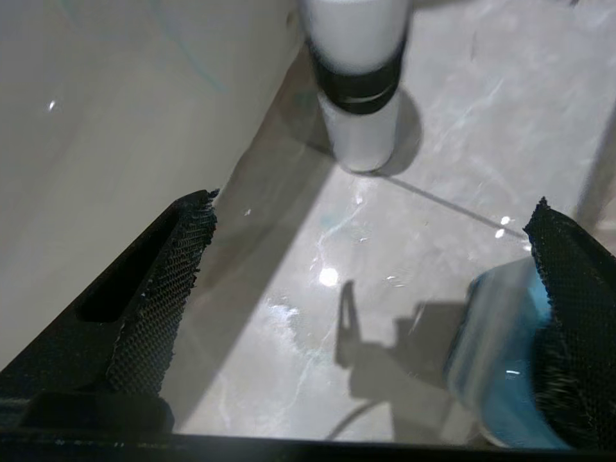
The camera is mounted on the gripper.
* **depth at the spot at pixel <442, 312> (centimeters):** 33.5
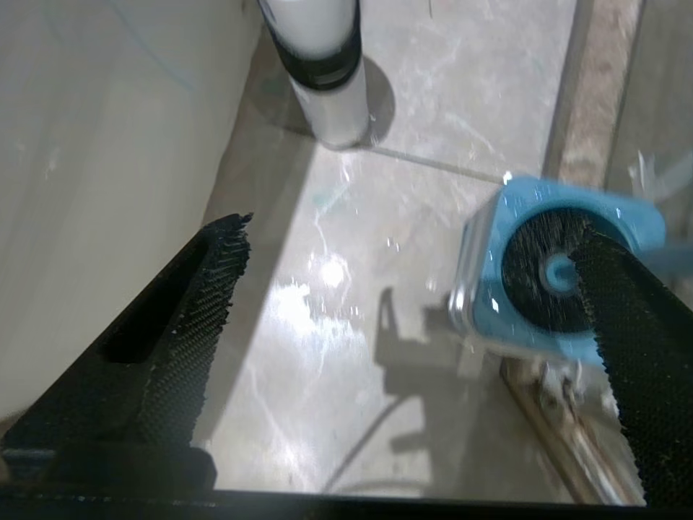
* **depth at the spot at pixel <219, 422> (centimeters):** 42.3
